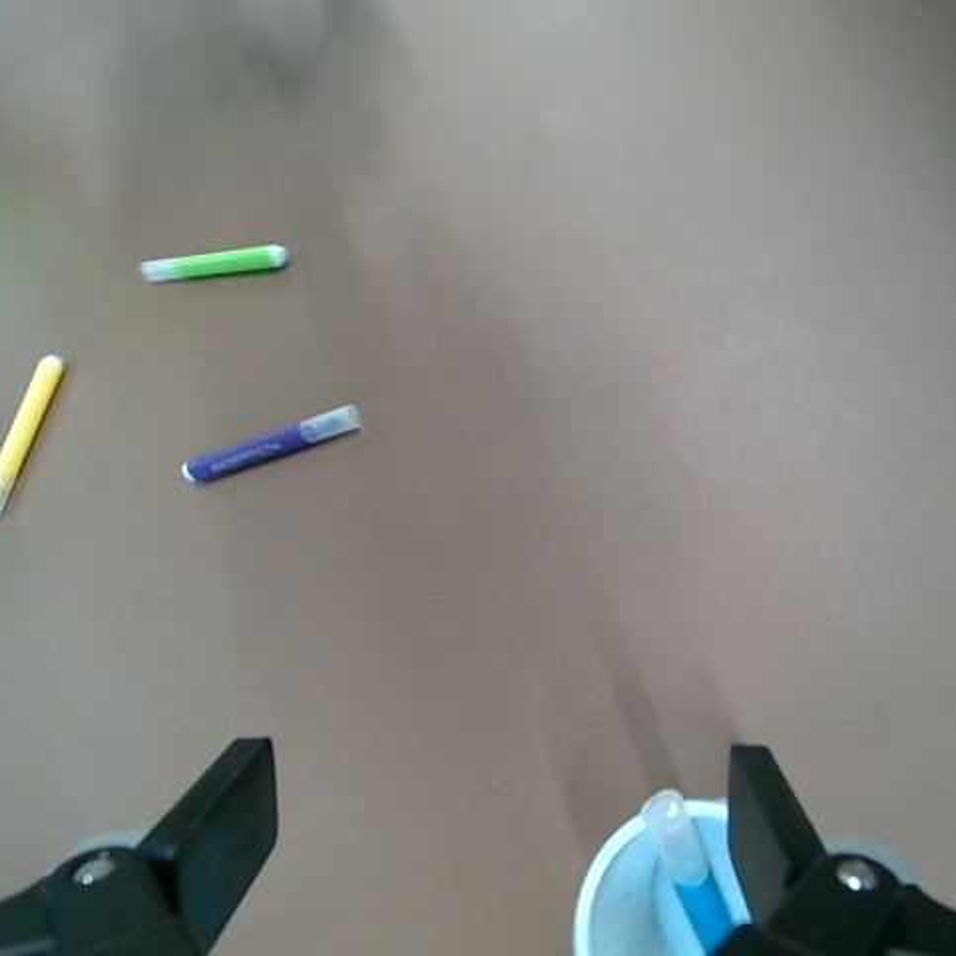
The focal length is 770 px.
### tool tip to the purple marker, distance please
38.3 cm.

